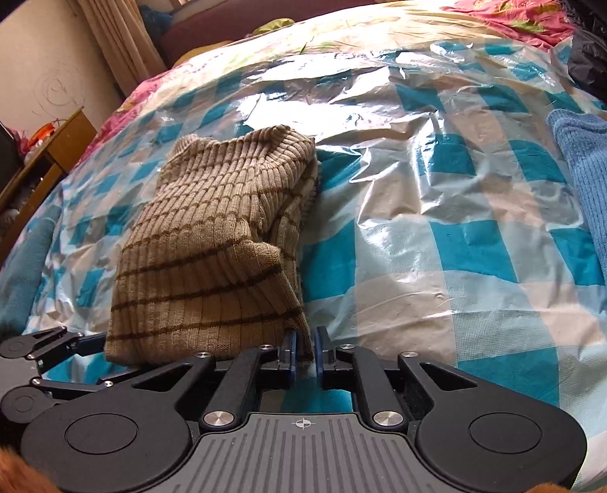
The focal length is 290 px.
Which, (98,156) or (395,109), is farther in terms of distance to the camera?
(98,156)

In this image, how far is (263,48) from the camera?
28.66 inches

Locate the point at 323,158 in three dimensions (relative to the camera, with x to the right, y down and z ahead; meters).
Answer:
(0.020, -0.089, 0.280)

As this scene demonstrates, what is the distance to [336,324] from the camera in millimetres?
170

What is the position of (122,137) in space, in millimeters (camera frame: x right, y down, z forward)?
(-460, -286, 594)

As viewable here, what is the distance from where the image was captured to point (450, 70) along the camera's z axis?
322 millimetres

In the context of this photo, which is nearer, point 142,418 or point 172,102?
point 142,418

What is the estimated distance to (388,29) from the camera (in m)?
0.56

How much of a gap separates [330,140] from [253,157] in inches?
3.30

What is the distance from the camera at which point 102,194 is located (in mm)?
435

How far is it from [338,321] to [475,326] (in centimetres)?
8.2

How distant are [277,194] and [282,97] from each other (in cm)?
28.0

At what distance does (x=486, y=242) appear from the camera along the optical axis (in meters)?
0.17

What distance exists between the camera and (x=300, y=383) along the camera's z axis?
0.16 m

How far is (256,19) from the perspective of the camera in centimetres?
158.6

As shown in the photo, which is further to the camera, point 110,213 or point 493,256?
point 110,213

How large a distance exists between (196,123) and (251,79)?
0.14m

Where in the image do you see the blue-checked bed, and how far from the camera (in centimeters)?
(478,247), 17.2 centimeters
